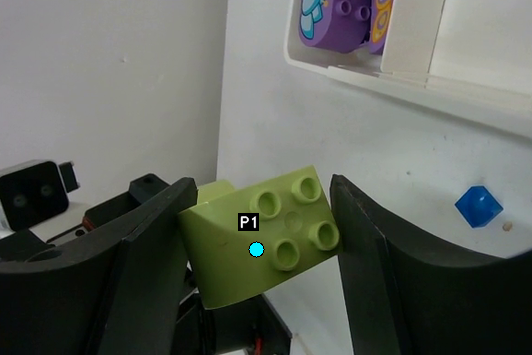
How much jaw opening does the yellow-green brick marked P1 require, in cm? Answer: approx. 3.3 cm
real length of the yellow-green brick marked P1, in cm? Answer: approx. 5.0 cm
